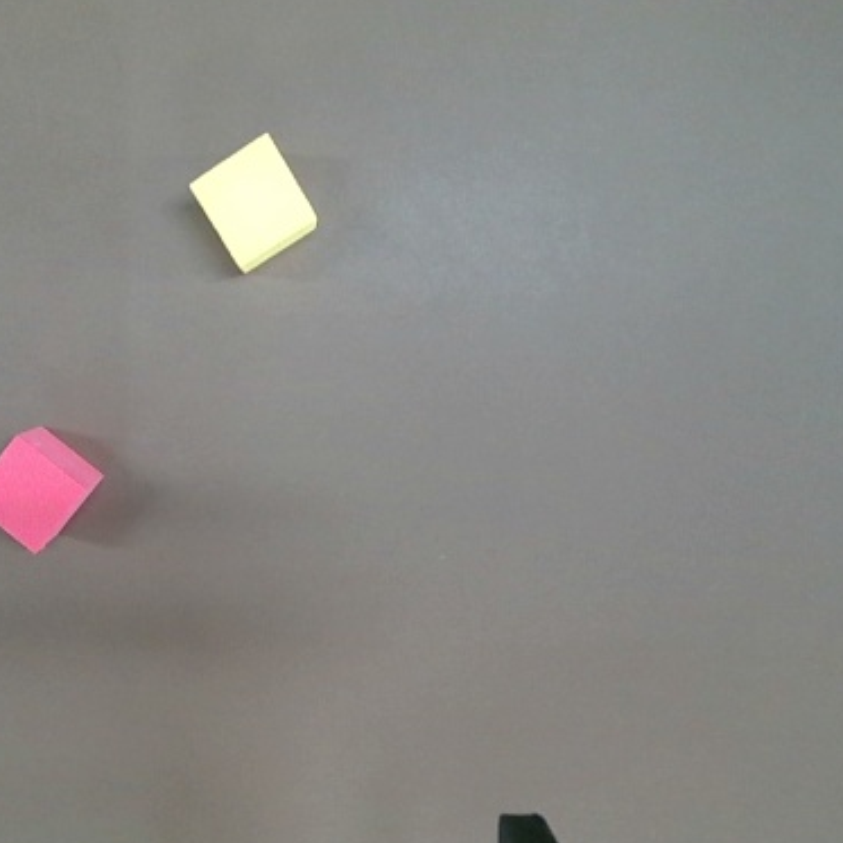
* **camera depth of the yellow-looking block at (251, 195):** 56 cm
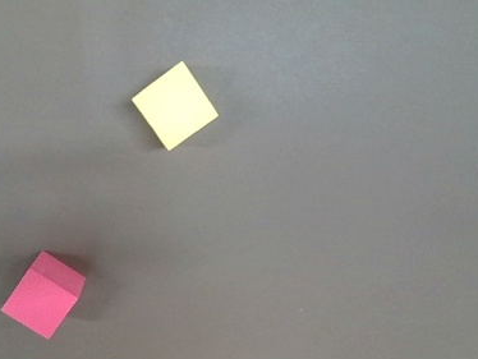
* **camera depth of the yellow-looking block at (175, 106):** 48 cm
